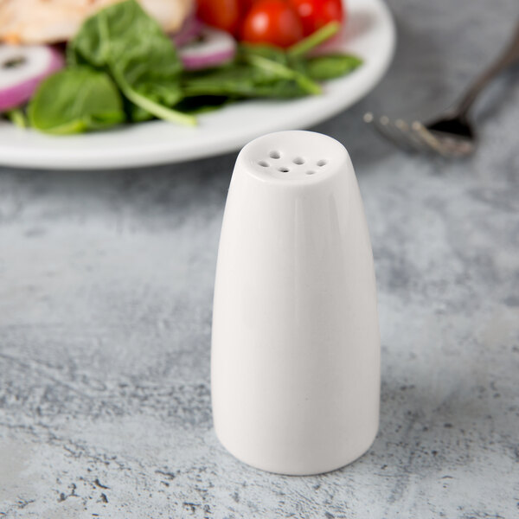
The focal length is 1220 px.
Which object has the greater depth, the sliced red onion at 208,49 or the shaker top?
The sliced red onion.

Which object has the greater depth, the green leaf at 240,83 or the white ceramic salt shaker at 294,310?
The green leaf.

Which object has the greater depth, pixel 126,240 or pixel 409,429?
Pixel 126,240.

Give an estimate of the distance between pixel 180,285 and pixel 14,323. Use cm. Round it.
About 5 centimeters.

